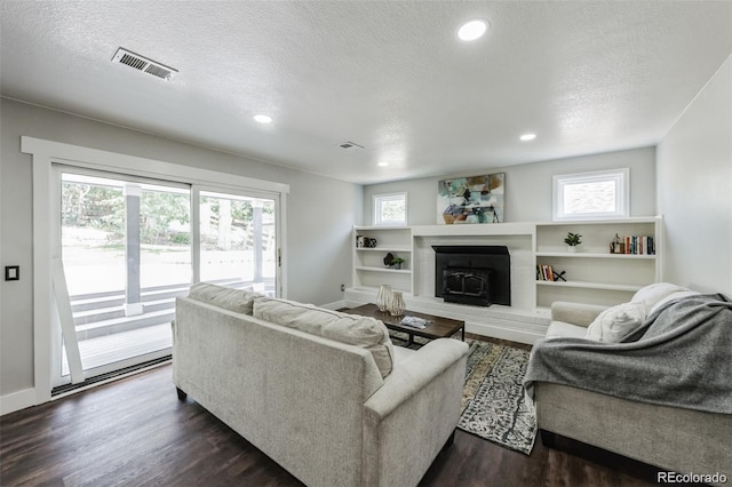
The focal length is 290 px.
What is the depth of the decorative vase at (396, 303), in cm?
339.8
